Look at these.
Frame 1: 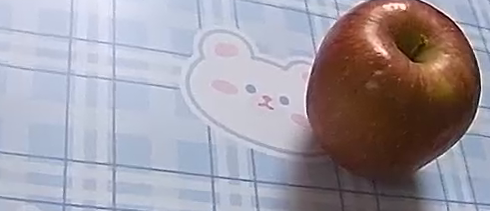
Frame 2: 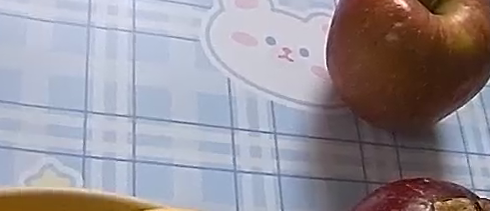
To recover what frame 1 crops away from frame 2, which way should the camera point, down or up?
down
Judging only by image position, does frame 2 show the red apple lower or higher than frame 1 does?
higher
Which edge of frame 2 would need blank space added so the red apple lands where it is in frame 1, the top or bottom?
top
